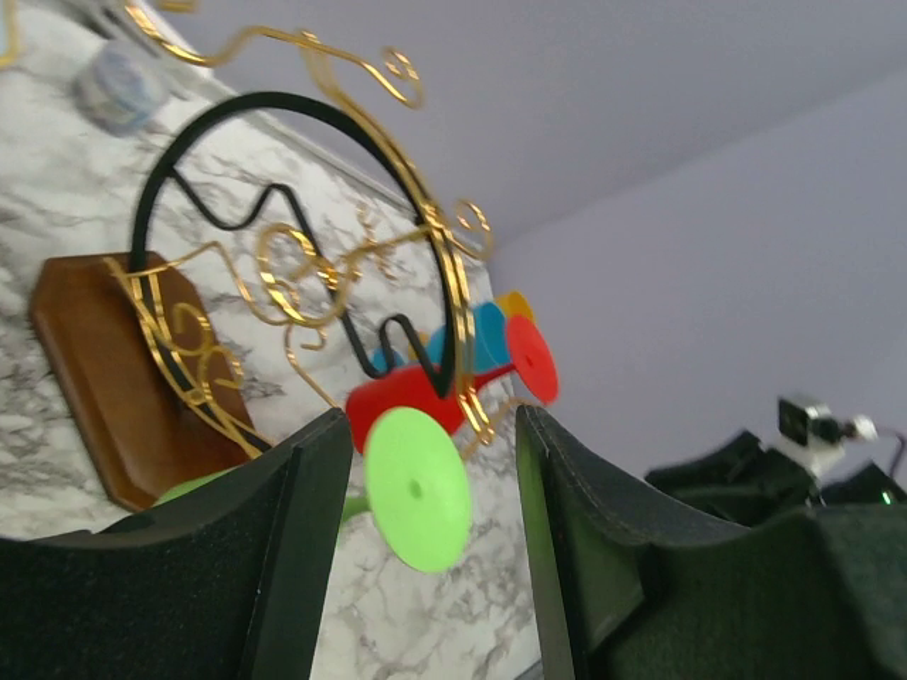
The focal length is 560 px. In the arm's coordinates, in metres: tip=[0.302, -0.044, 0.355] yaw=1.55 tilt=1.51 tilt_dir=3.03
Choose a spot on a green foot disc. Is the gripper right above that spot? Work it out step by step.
Green foot disc: pixel (417, 489)
Spot straight below the gripper: left of the image
Gap right in the image ≈ 0.087 m
Gap up in the image ≈ 0.019 m
Image right, in the arm's axes = (cos(yaw), sin(yaw)) = (cos(1.55), sin(1.55)) = (0.021, 1.000)
Image up, in the arm's axes = (-sin(yaw), cos(yaw)) = (-1.000, 0.021)
Move = gap right * image right + gap up * image up = 0.087 * (0.021, 1.000) + 0.019 * (-1.000, 0.021) = (-0.017, 0.087) m
Goal = tip + move = (0.302, -0.044) + (-0.017, 0.087) = (0.285, 0.043) m
Distance to move = sqrt((-0.017)^2 + 0.087^2) = 0.089 m
Lined up (within 0.02 m)? 0.089 >= 0.02, so no
